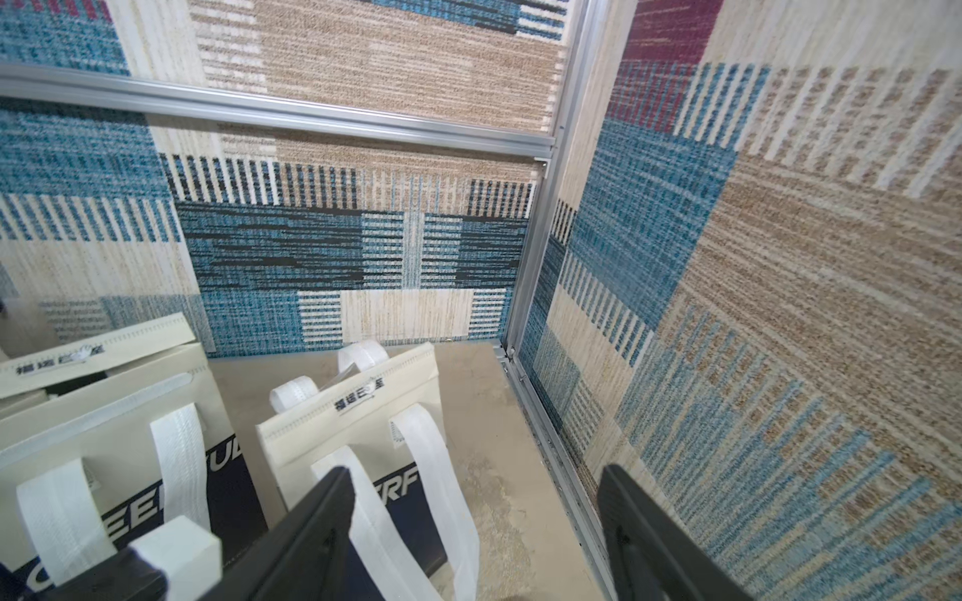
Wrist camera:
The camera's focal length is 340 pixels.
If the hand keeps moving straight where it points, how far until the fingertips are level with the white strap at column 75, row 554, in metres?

About 0.055 m

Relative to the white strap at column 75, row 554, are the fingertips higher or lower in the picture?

Higher

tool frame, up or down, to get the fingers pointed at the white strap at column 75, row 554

Down

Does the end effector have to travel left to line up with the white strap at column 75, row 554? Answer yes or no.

Yes

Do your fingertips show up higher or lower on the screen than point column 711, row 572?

Higher

